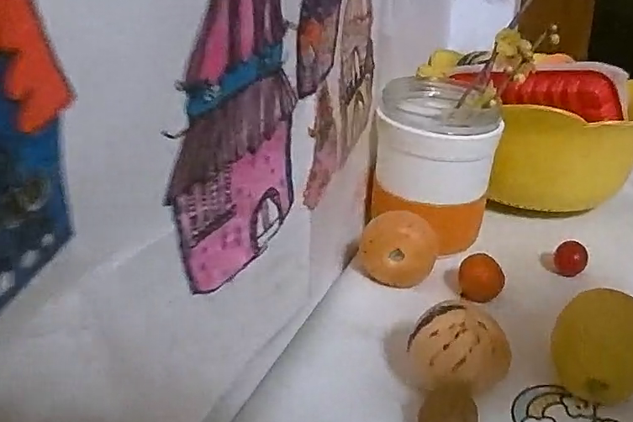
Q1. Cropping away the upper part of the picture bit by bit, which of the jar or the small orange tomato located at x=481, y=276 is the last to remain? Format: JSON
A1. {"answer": "the small orange tomato"}

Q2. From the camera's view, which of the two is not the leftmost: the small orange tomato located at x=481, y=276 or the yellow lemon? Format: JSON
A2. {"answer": "the yellow lemon"}

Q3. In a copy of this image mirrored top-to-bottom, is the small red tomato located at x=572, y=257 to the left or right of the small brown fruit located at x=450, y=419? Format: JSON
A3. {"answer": "right"}

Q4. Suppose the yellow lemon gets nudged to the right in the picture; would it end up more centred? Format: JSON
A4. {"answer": "no"}

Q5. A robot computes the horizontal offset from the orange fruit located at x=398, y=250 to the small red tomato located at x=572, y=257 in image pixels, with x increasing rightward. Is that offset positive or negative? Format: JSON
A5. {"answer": "positive"}

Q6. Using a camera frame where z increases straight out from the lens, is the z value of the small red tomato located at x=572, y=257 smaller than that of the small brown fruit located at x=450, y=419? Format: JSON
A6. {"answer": "no"}

